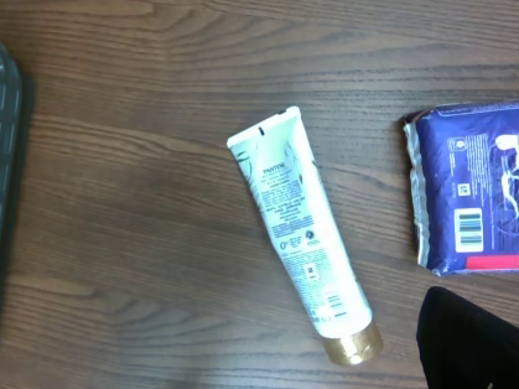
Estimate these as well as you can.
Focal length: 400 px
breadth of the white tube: 54 mm
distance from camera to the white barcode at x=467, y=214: 298 mm
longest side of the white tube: 211 mm
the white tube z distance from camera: 346 mm
